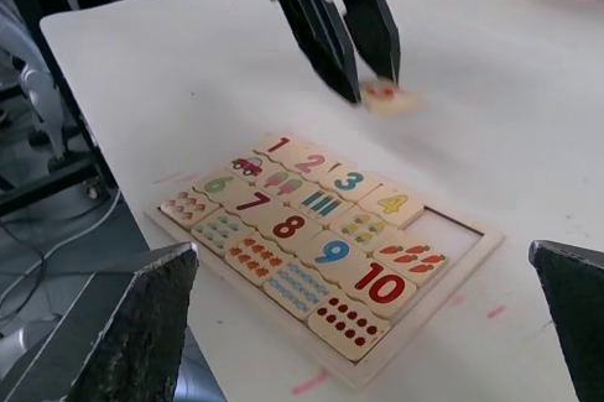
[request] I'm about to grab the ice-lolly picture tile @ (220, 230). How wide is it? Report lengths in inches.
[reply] 1.1 inches.
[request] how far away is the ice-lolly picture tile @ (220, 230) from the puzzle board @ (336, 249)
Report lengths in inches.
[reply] 3.0 inches.
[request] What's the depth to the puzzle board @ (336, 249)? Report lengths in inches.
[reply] 11.1 inches.
